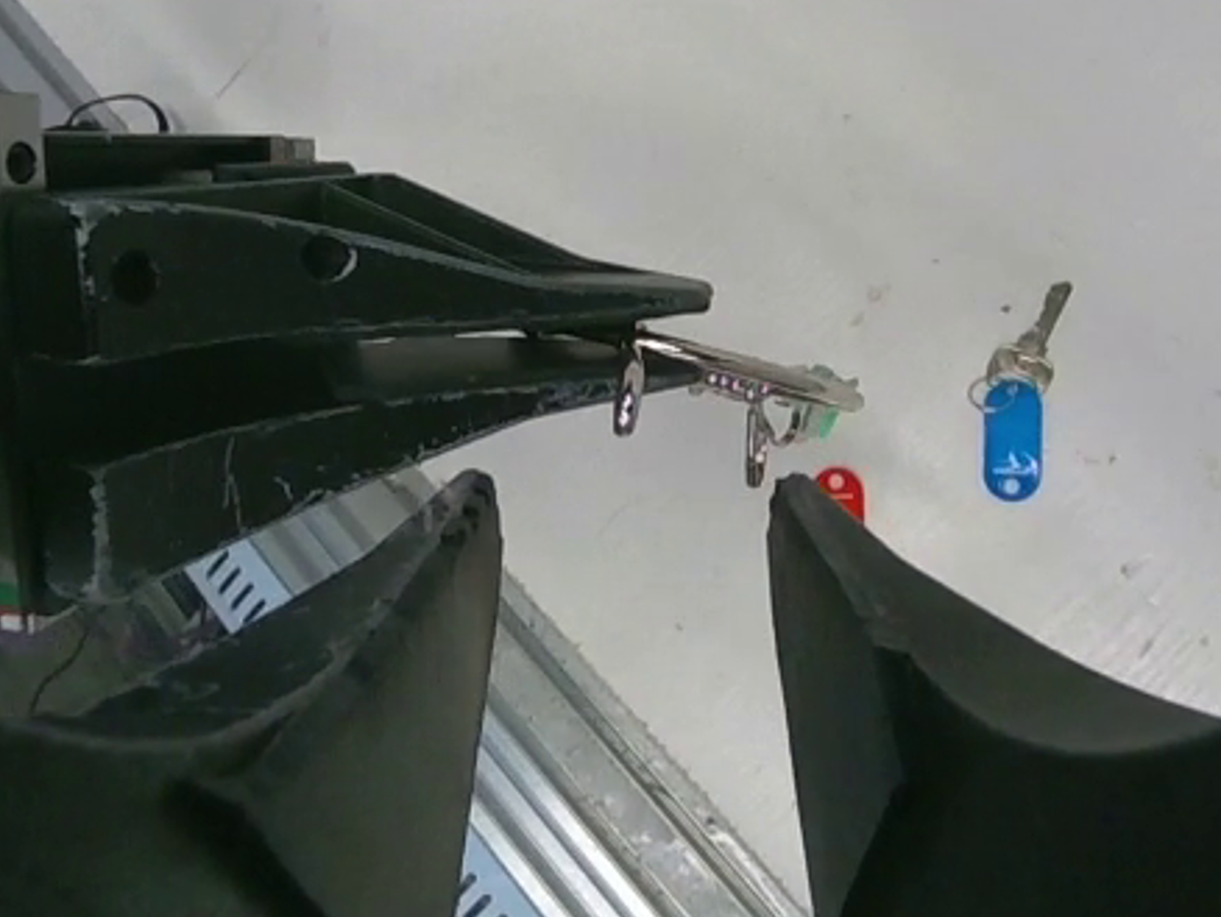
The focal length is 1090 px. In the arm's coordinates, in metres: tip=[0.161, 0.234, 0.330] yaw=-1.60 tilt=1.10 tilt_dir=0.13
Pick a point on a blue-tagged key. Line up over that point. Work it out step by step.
Blue-tagged key: pixel (1010, 394)
Going straight down, the gripper lands at: (871, 554)
Error right in the image: about 0.058 m
Error up in the image: about 0.063 m
Image right, in the arm's axes = (cos(yaw), sin(yaw)) = (cos(-1.60), sin(-1.60)) = (-0.029, -1.000)
Image up, in the arm's axes = (-sin(yaw), cos(yaw)) = (1.000, -0.029)
Move = error right * image right + error up * image up = 0.058 * (-0.029, -1.000) + 0.063 * (1.000, -0.029) = (0.061, -0.060) m
New position = tip + move = (0.161, 0.234) + (0.061, -0.060) = (0.222, 0.174) m
Distance to move = sqrt(0.061^2 + (-0.060)^2) = 0.086 m
Already lined up (within 0.02 m)? 0.086 >= 0.02, so no
